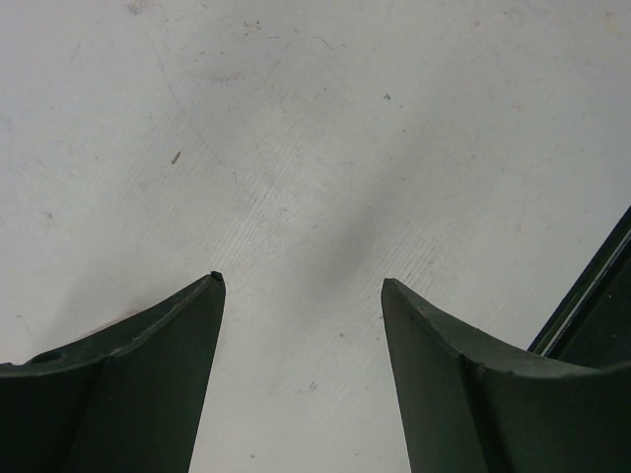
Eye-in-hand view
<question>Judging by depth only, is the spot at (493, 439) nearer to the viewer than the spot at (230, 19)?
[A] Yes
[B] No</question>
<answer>A</answer>
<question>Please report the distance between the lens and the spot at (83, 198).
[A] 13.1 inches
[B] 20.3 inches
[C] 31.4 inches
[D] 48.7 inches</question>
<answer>A</answer>
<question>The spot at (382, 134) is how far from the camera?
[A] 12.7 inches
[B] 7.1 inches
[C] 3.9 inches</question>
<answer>A</answer>
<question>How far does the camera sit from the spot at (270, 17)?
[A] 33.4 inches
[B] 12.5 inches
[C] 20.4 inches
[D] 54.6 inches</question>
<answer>B</answer>
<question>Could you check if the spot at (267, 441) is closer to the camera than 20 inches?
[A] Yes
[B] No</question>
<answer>A</answer>
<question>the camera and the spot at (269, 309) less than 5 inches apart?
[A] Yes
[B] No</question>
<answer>B</answer>
